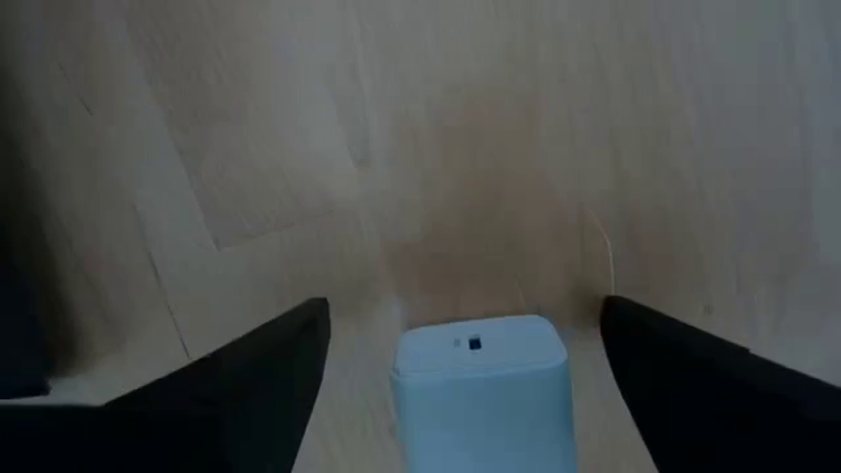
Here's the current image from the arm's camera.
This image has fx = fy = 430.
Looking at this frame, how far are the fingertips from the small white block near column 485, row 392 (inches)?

1.1 inches

